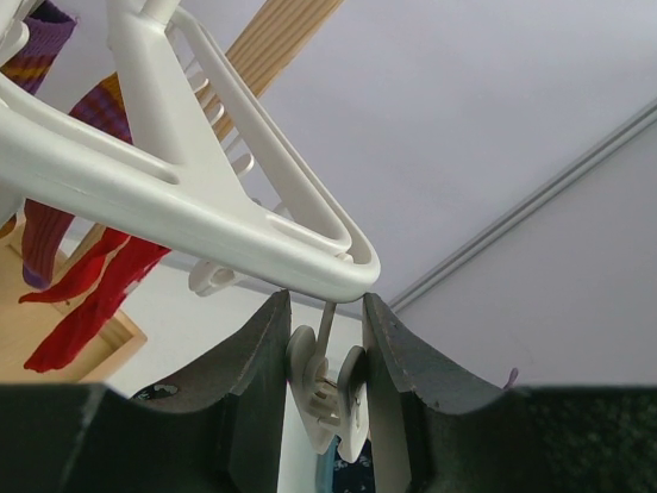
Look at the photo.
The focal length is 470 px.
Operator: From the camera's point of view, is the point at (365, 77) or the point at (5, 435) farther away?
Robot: the point at (365, 77)
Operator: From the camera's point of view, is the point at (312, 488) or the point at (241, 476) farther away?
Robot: the point at (312, 488)
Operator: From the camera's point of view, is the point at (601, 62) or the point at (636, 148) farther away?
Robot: the point at (636, 148)
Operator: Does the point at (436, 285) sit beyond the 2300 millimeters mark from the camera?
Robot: no
